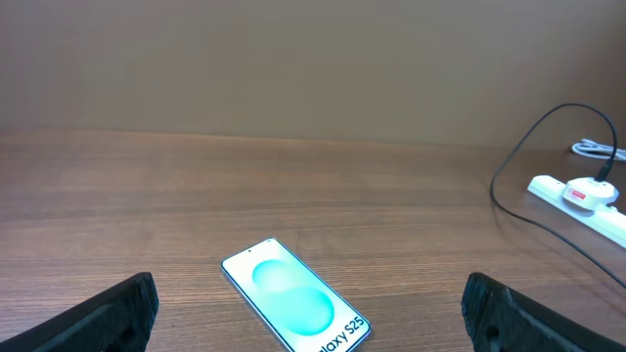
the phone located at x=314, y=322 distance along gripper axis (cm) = 11.7
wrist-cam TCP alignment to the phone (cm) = right by 0.1, then down by 15.8
